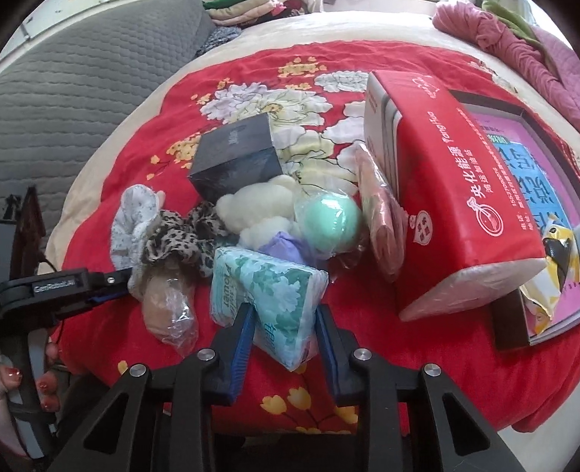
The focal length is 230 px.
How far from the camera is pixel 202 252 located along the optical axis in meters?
0.156

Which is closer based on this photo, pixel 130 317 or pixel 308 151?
pixel 130 317

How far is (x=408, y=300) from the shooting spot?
0.379ft

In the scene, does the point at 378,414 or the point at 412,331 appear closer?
the point at 378,414

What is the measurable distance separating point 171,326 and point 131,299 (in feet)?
0.305

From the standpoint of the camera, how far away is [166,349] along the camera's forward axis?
0.160 metres

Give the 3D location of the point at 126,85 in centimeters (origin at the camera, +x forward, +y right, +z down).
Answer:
(57.3, -60.2, -57.5)

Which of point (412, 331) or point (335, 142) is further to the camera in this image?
point (335, 142)

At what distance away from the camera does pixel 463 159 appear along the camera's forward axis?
91 millimetres

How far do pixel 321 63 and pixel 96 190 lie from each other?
528 millimetres

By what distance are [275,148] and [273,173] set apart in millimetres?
21

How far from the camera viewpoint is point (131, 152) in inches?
13.27

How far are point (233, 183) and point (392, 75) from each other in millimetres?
161

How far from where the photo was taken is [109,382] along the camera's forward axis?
15.9 cm

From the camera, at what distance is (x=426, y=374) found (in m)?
0.058

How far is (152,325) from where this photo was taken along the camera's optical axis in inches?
5.63

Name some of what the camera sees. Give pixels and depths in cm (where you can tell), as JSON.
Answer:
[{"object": "clear plastic bag", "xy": [170, 308]}, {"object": "leopard-print scrunchie", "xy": [185, 236], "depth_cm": 15.4}, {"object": "big red carton", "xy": [442, 187], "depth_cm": 8.7}, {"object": "dark box", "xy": [235, 157], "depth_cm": 16.8}, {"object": "fluffy cream toy", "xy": [253, 210], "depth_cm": 17.2}, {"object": "mint green ball", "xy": [331, 225], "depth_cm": 13.3}]

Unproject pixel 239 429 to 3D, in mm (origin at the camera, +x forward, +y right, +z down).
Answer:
(139, -41, 157)
